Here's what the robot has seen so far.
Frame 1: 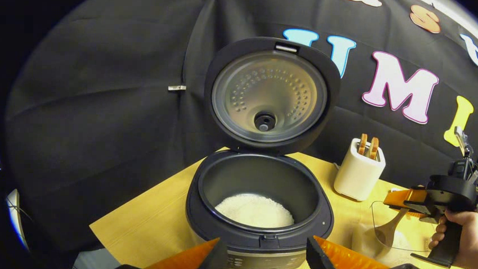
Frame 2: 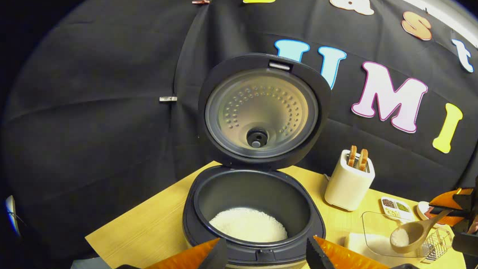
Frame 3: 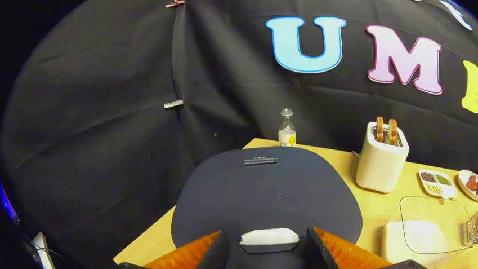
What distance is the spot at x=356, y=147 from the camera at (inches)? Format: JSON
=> {"estimate_in": 24.4}
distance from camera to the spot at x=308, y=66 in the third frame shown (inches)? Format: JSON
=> {"estimate_in": 25.0}
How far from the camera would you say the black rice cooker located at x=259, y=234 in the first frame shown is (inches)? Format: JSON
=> {"estimate_in": 7.0}
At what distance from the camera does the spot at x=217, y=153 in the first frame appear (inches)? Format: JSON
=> {"estimate_in": 14.2}
